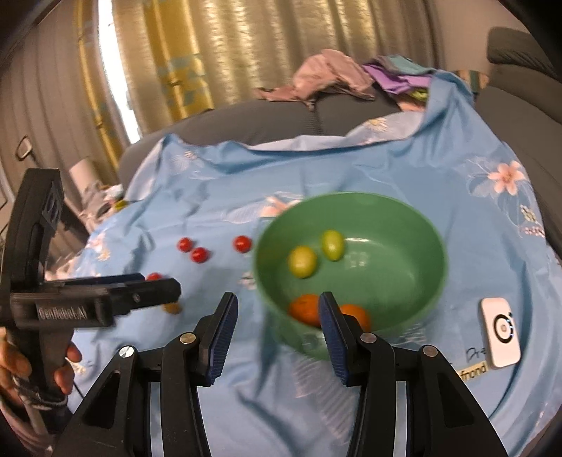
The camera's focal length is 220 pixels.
What depth would a depth sensor at the camera report for the point at column 308, row 280?
27.4 cm
What depth would a depth sensor at the camera report for the point at column 255, row 237?
34.3 cm
What depth would a depth sensor at the camera report for the point at column 251, row 383?
16.9 cm
What depth would a depth sensor at the camera report for the point at column 446, row 133?
42.0 cm
What depth would a depth sensor at the camera report for the point at column 201, row 328?
8.3 cm
What depth would a depth sensor at the camera report for the point at column 163, row 82?
76.9 cm
